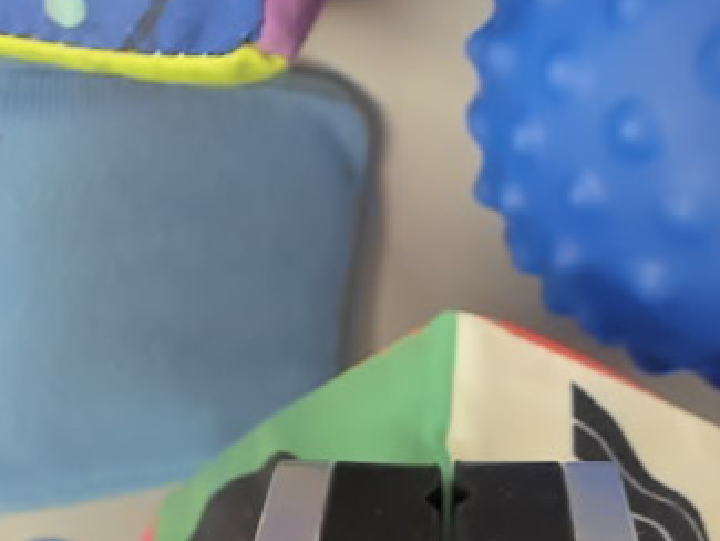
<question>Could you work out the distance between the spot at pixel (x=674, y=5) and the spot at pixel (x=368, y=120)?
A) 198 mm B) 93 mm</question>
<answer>B)</answer>
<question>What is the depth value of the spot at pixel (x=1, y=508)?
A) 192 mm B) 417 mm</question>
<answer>A)</answer>
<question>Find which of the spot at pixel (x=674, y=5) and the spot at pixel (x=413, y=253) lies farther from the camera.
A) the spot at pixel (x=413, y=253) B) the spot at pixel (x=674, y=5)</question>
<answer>A)</answer>
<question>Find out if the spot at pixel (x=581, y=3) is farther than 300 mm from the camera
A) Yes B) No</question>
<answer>B)</answer>
